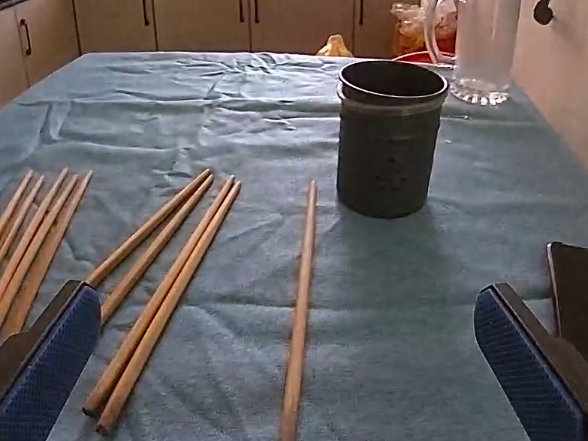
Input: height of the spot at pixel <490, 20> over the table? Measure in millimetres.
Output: approx. 106 mm
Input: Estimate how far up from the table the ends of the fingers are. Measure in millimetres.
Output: approx. 113 mm
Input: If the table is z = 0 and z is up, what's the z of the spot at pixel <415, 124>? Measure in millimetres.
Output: approx. 77 mm
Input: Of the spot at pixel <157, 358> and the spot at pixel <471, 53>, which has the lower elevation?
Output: the spot at pixel <157, 358>
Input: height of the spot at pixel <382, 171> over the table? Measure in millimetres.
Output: approx. 39 mm
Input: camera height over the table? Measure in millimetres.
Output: approx. 207 mm
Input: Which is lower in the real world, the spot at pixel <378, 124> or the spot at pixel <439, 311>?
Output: the spot at pixel <439, 311>
